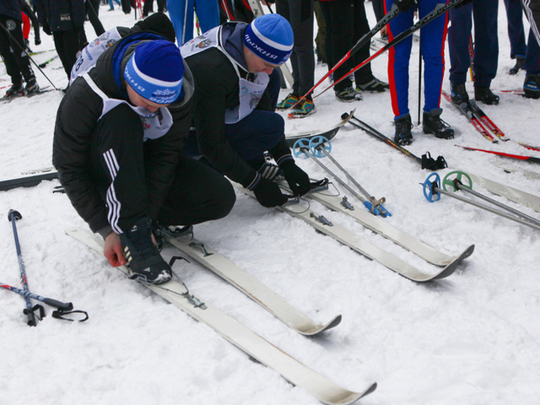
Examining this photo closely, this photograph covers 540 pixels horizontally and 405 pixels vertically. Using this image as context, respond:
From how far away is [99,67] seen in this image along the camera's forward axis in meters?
2.17

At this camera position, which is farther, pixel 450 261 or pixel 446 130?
pixel 446 130

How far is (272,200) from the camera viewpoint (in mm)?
2932

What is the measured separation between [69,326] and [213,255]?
80 centimetres

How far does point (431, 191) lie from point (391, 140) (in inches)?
45.1

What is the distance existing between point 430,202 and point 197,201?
59.2 inches

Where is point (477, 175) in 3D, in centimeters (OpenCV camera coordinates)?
(143, -18, 323)

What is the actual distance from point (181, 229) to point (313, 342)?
1.19 m

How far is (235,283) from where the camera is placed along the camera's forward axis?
2.35 metres

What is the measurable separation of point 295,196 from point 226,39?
3.52 ft

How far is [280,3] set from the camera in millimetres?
5065

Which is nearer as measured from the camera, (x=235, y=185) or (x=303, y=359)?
(x=303, y=359)

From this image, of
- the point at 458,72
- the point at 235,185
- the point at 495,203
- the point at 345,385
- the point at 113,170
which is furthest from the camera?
the point at 458,72

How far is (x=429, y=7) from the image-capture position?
3737mm

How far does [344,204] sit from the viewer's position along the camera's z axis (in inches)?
119

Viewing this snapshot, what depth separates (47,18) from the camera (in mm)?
5780

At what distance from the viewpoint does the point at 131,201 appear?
2250 millimetres

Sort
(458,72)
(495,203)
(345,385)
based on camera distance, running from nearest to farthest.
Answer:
(345,385) → (495,203) → (458,72)

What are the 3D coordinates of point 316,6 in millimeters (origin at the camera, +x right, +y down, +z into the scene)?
(662, -2773, 6661)

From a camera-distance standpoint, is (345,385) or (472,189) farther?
(472,189)

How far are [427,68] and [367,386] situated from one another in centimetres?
297

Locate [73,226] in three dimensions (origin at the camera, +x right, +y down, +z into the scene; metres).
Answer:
(-1.24, 0.15, 3.02)

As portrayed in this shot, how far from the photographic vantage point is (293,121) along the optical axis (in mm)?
4843
